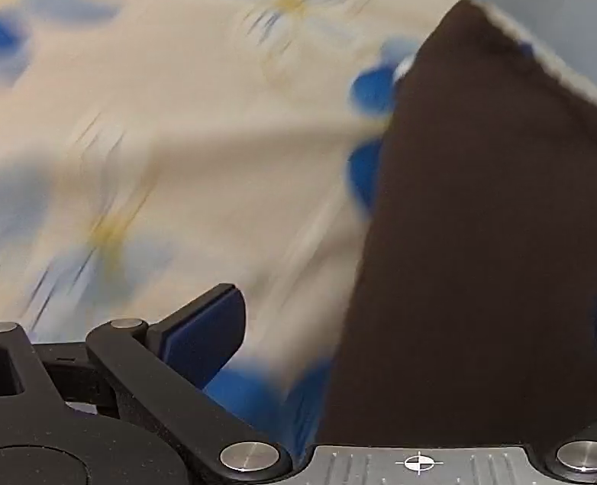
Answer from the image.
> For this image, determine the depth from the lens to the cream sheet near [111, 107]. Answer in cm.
21.8
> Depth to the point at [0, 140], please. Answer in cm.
19.3
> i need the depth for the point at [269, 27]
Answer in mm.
274
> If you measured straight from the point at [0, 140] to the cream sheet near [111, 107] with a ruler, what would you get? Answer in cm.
4.9
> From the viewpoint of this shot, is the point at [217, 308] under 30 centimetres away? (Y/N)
Y
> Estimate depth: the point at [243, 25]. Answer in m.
0.268
